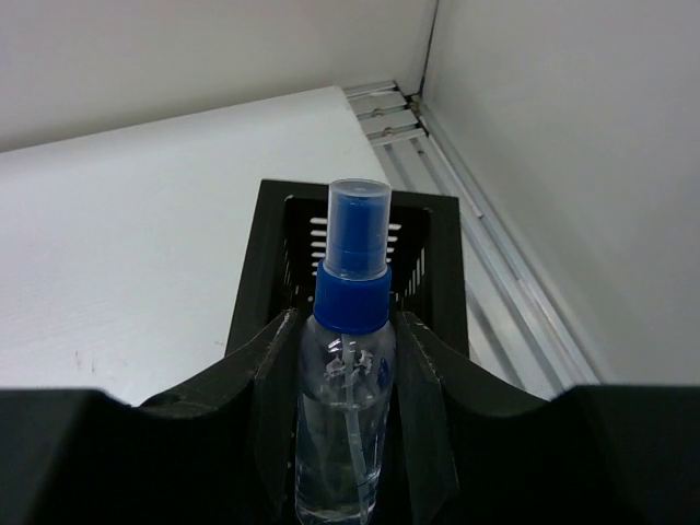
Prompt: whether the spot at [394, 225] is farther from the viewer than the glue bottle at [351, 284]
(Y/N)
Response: Y

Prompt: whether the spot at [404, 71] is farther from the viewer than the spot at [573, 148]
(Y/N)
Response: Y

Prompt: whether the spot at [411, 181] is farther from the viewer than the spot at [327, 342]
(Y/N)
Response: Y

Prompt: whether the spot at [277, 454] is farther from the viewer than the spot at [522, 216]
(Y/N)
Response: N

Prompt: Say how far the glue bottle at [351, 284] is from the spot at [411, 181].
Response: about 31.7 cm

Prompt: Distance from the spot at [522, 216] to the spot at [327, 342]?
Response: about 32.9 cm

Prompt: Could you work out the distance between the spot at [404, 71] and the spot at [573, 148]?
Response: about 23.2 cm

